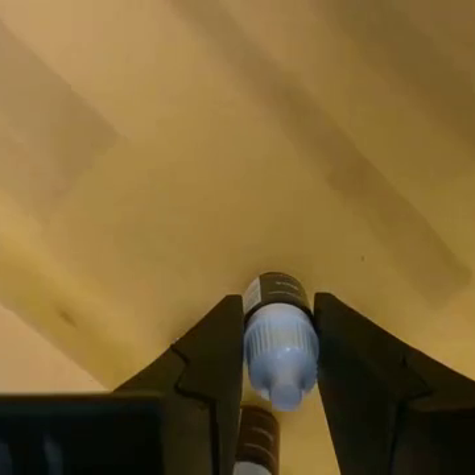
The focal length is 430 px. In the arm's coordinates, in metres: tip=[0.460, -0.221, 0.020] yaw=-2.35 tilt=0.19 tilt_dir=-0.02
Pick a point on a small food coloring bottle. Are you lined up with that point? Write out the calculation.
Small food coloring bottle: pixel (279, 329)
Spot straight below the gripper: (283, 316)
Gap right in the image ≈ 0.000 m
Gap up in the image ≈ 0.004 m
Image right, in the arm's axes = (cos(yaw), sin(yaw)) = (cos(-2.35), sin(-2.35)) = (-0.703, -0.711)
Image up, in the arm's axes = (-sin(yaw), cos(yaw)) = (0.711, -0.703)
Move = gap right × image right + gap up × image up = 0.000 × (-0.703, -0.711) + 0.004 × (0.711, -0.703) = (0.003, -0.003) m
Target = tip + move = (0.460, -0.221) + (0.003, -0.003) = (0.463, -0.224) m
Distance to move = √(0.003² + (-0.003)²) = 0.004 m
Lined up (within 0.02 m)? 0.004 < 0.02, so yes
